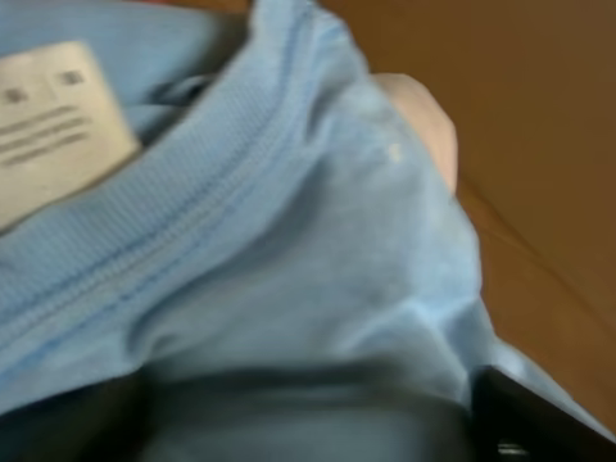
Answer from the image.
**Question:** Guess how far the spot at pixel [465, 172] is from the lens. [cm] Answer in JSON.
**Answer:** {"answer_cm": 45}

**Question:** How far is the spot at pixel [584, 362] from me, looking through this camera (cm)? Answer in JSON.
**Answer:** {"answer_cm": 61}

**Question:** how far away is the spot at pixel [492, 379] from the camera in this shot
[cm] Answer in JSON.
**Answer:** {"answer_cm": 8}

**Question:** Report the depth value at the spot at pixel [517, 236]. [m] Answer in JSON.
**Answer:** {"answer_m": 0.53}

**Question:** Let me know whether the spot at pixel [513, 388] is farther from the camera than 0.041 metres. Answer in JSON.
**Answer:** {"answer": true}

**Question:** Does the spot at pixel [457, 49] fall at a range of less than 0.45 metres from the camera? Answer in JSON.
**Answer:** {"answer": true}

